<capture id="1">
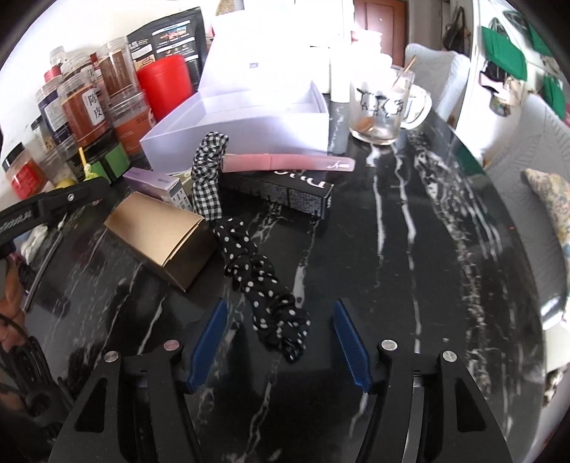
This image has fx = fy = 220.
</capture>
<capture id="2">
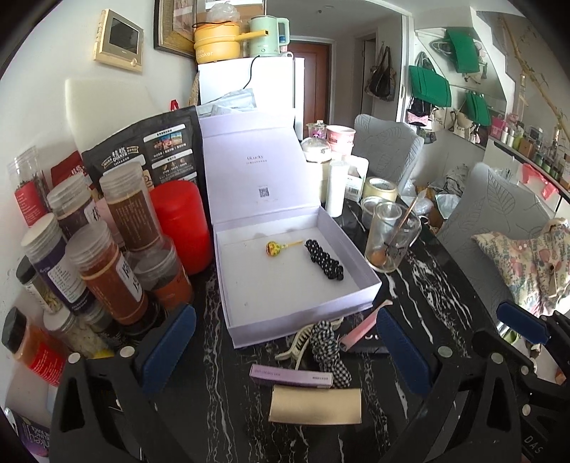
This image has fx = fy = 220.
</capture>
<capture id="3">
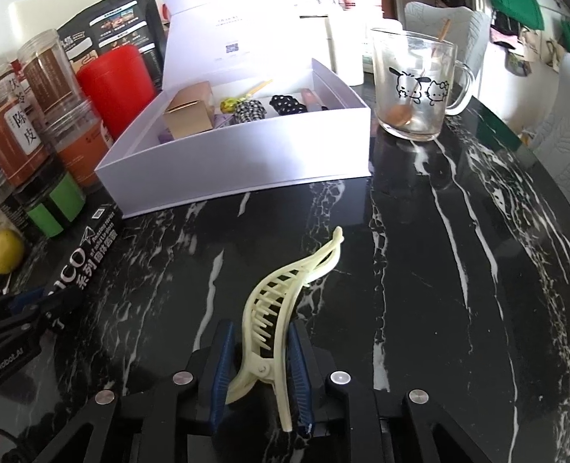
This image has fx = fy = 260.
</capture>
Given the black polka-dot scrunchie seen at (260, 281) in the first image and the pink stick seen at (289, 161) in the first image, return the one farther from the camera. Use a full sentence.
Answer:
Ranking the black polka-dot scrunchie seen at (260, 281) in the first image and the pink stick seen at (289, 161) in the first image by depth, the farther comes out as the pink stick.
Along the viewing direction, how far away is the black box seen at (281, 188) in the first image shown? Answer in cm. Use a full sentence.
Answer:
The black box seen at (281, 188) in the first image shown has a depth from the camera of 17.3 centimeters.
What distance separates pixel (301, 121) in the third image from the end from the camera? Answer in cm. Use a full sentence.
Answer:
Measured from the camera, pixel (301, 121) in the third image from the end is 19.3 centimeters away.
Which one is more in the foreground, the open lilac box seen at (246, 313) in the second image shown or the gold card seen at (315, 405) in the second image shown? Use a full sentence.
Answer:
The nearer to the camera, of the open lilac box seen at (246, 313) in the second image shown and the gold card seen at (315, 405) in the second image shown, is the gold card.
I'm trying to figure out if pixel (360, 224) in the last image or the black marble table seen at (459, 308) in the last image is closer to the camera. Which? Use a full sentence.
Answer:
Of pixel (360, 224) in the last image and the black marble table seen at (459, 308) in the last image, nearest the camera position is the black marble table seen at (459, 308) in the last image.
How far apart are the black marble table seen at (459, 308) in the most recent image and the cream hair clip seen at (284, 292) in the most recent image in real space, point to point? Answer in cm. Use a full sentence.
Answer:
The distance separating the black marble table seen at (459, 308) in the most recent image and the cream hair clip seen at (284, 292) in the most recent image is roughly 10.1 centimeters.
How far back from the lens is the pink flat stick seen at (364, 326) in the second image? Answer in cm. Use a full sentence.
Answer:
The pink flat stick seen at (364, 326) in the second image appears at a camera distance of 26.2 centimeters.
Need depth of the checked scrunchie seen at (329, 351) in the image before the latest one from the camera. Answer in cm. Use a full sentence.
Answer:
Along the camera's viewing axis, the checked scrunchie seen at (329, 351) in the image before the latest one is 22.7 centimeters out.
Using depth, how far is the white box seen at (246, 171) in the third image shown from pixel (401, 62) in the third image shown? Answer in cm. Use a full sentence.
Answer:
The distance separating the white box seen at (246, 171) in the third image shown and pixel (401, 62) in the third image shown is roughly 16.9 centimeters.
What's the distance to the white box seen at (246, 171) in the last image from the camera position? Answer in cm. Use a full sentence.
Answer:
Measured from the camera, the white box seen at (246, 171) in the last image is 19.5 centimeters away.
